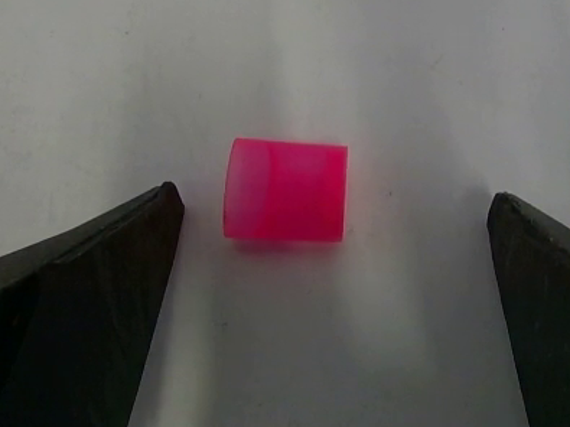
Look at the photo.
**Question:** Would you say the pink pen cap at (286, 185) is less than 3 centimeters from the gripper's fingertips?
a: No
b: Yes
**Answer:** b

